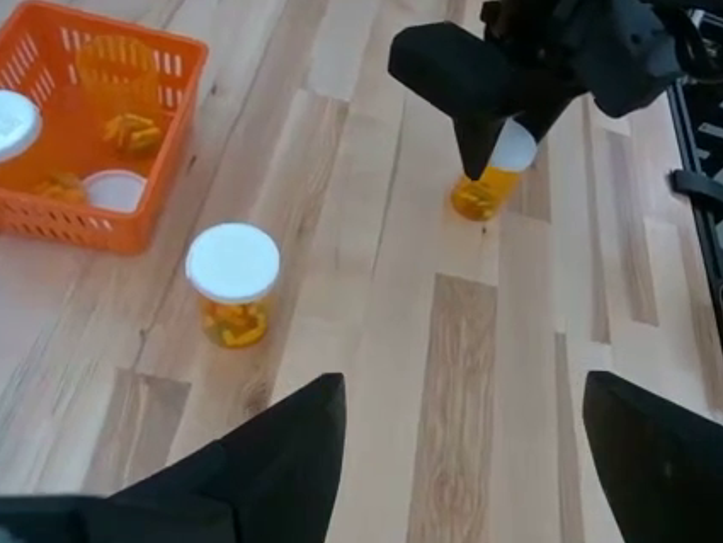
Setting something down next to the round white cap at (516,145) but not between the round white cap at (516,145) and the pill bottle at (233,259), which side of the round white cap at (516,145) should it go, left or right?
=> right
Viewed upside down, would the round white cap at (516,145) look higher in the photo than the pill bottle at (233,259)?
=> no
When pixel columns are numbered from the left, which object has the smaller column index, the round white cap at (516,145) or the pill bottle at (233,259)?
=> the pill bottle
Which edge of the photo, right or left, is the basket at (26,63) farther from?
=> right
